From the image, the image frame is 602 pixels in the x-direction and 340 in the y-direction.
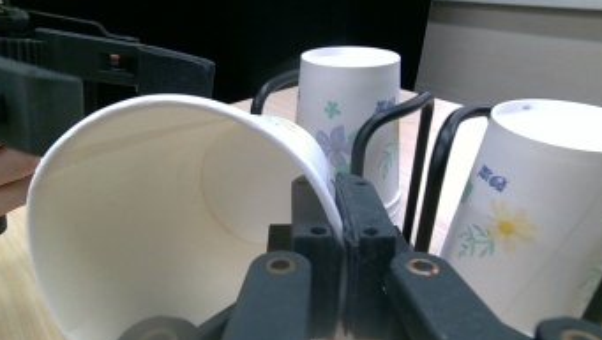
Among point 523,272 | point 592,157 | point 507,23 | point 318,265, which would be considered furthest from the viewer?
point 507,23

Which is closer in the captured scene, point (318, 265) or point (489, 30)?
point (318, 265)

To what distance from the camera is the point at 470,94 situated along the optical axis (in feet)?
5.419

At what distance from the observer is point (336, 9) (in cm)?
112.0

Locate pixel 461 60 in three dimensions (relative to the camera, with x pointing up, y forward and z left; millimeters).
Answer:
(465, 1648, -682)

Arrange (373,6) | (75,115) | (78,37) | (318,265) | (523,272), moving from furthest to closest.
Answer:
(373,6) > (78,37) > (523,272) > (75,115) > (318,265)

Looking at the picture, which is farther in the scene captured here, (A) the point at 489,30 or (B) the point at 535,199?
(A) the point at 489,30

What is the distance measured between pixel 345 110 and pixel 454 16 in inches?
65.78

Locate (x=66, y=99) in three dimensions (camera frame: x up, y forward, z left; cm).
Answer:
(1.9, 10.1, 6.2)

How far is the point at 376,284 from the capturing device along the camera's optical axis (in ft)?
0.247

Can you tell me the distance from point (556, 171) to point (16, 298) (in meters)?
0.315

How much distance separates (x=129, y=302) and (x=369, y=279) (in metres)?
0.080

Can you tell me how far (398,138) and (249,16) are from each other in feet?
2.687

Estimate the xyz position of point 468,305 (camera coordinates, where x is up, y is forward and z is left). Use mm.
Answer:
(-21, 59, -26)

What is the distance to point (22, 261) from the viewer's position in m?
0.285

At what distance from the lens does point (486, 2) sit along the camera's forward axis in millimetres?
1502

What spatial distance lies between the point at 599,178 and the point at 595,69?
147.8 centimetres

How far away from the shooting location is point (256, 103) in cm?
20.8

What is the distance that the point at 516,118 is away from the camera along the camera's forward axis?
0.152 m

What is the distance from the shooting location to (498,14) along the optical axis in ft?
4.848

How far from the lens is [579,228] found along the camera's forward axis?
0.133 metres

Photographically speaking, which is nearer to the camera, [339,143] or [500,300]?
[500,300]

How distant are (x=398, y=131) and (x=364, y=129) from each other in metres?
0.047
